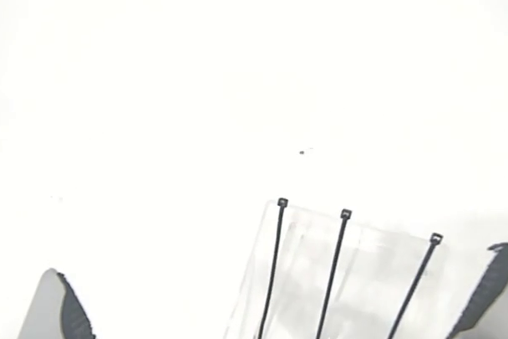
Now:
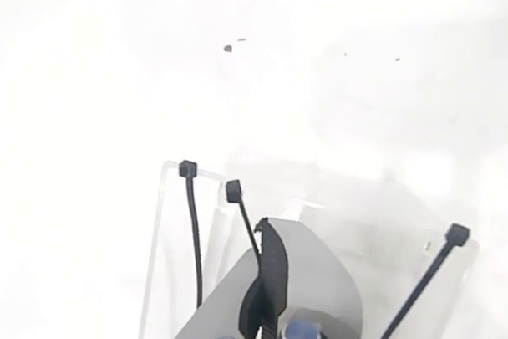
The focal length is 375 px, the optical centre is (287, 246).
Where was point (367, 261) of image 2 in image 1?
[386, 275]
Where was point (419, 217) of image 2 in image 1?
[419, 246]
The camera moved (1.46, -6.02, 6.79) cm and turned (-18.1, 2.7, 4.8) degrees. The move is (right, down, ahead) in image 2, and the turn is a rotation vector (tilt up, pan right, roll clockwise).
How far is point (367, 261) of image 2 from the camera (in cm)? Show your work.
Match in image 1: (386, 275)
Lens distortion: small
With the camera's turn undone = (386, 275) rotated by (18.1, -2.7, -4.8) degrees = (367, 147)
Parallax in y = 147 - 261 = -114 px
Pixels from centre = 147 - 246 = -99 px
Depth = (focal length * move down - pixels from centre * move ahead) / parallax = (375 * (-6.02) - (-99) * 6.79) / (-114) = (-2257.5 - (-672.21)) / (-114) = -1585.29 / (-114) = 13.9 cm
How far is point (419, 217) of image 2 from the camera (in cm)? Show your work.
Match in image 1: (419, 246)
Lens distortion: small
With the camera's turn undone = (419, 246) rotated by (18.1, -2.7, -4.8) degrees = (401, 113)
Parallax in y = 113 - 217 = -104 px
Pixels from centre = 113 - 246 = -133 px
Depth = (focal length * move down - pixels from centre * move ahead) / parallax = (375 * (-6.02) - (-133) * 6.79) / (-104) = (-2257.5 - (-903.07)) / (-104) = -1354.43 / (-104) = 13.0 cm
